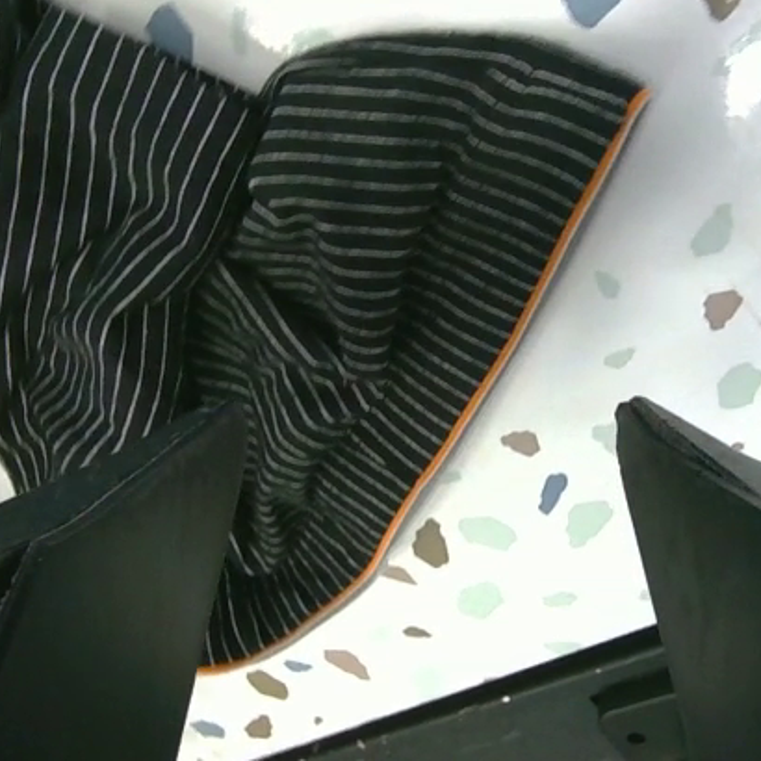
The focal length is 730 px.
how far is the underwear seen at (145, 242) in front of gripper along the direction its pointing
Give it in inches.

1.6 inches

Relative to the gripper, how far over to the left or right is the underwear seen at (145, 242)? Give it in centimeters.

Left by 6.5 centimeters

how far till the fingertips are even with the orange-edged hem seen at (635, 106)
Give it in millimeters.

47 millimeters

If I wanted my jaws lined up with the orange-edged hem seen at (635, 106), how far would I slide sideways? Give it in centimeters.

Right by 4.2 centimeters

